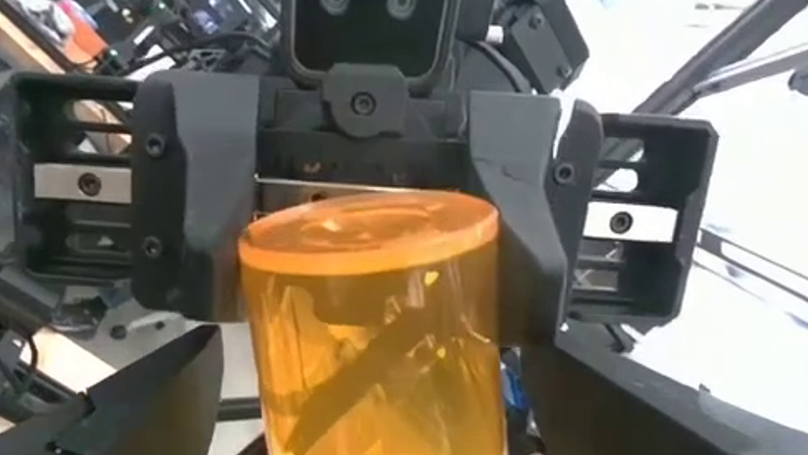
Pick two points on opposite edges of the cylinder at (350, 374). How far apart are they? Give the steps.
Real span: about 3.7 cm
Edge pixels: (258, 380), (499, 366)
Span in pixels = sqrt((499 - 258)^2 + (380 - 366)^2) = 241 px
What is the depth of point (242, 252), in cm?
8.0
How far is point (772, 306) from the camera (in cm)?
313.1
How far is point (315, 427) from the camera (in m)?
0.081
